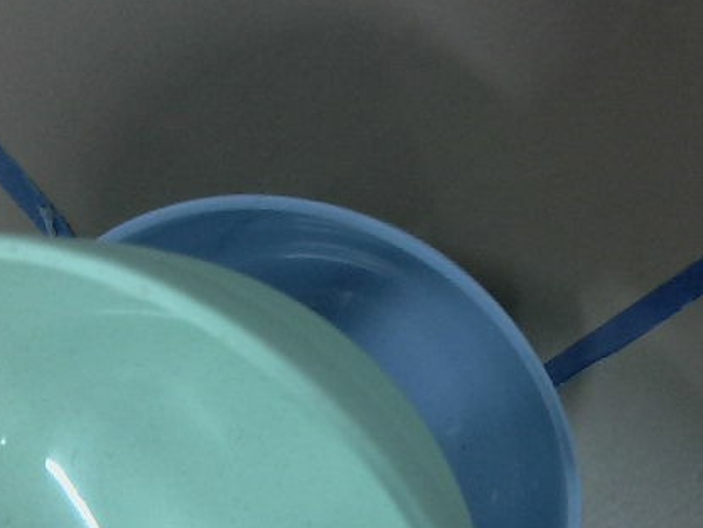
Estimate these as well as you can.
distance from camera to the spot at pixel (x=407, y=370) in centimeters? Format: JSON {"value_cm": 23.7}
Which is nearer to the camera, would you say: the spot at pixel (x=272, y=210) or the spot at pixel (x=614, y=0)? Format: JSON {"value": "spot at pixel (x=272, y=210)"}
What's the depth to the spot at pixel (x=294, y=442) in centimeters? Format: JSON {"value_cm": 17.2}
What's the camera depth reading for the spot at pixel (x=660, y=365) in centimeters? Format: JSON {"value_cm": 23.4}
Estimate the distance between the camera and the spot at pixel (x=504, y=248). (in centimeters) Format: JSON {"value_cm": 23.7}
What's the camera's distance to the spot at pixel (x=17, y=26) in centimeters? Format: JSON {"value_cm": 25.6}
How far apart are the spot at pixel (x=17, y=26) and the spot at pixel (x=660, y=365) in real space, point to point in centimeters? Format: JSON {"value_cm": 22.5}
